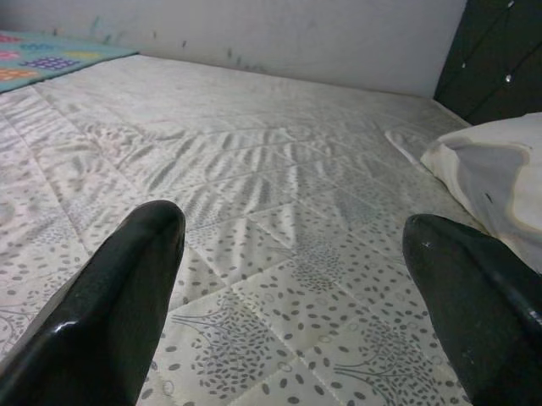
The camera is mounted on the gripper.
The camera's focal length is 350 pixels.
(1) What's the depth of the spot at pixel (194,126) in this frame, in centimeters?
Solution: 73.4 cm
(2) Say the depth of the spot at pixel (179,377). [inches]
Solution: 10.2 in
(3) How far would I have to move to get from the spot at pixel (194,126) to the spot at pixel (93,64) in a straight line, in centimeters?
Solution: 59.6 cm
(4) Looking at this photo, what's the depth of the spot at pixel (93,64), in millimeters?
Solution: 1082 mm
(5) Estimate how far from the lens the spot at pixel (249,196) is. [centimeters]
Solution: 50.9 cm
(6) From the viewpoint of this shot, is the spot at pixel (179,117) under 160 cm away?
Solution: yes
